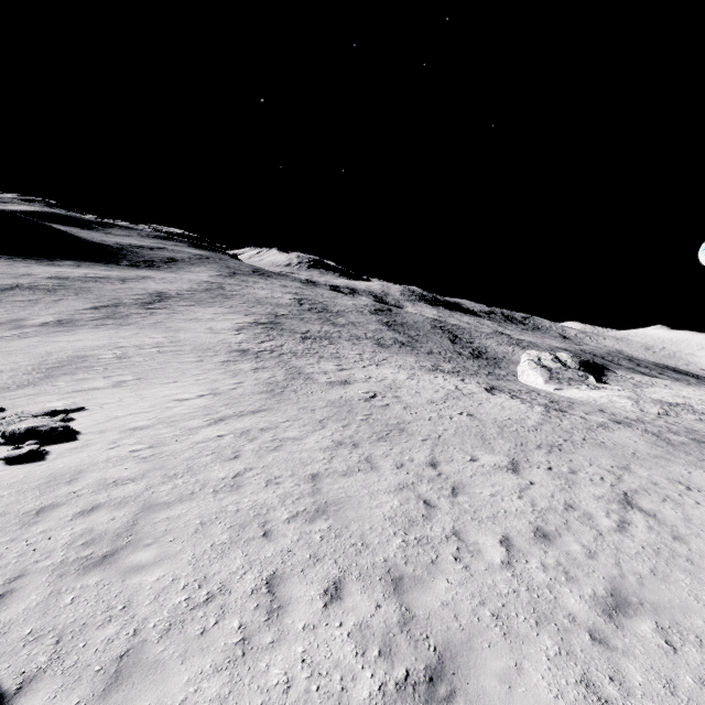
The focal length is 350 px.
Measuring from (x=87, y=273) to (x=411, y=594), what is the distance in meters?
85.0

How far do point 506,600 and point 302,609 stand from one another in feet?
11.4

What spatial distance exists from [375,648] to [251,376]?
2115cm

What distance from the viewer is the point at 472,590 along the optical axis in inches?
245

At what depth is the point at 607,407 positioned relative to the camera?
32594 millimetres

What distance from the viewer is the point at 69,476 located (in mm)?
9523

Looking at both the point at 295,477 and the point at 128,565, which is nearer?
the point at 128,565

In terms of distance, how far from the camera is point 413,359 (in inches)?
1831

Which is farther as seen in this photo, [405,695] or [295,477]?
[295,477]

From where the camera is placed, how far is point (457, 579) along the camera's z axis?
21.2 ft

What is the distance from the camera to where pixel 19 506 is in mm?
8102

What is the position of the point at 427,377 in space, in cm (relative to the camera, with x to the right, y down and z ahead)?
(713, 234, 3331)

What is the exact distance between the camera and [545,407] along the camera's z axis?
84.2ft

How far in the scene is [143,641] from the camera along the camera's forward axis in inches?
194

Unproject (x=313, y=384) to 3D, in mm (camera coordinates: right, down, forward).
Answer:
(-2584, 2148, 23297)

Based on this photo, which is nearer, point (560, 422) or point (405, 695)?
point (405, 695)

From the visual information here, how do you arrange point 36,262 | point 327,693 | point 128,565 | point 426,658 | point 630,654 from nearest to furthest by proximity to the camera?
point 327,693
point 426,658
point 630,654
point 128,565
point 36,262

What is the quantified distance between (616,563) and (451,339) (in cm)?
7157

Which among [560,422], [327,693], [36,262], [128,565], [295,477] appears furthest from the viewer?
[36,262]

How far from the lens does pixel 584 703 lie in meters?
4.48

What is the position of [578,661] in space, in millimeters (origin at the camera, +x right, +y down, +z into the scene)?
(3244, 4427, 5051)

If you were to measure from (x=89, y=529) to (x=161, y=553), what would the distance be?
190 cm

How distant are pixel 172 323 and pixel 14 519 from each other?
40.7m
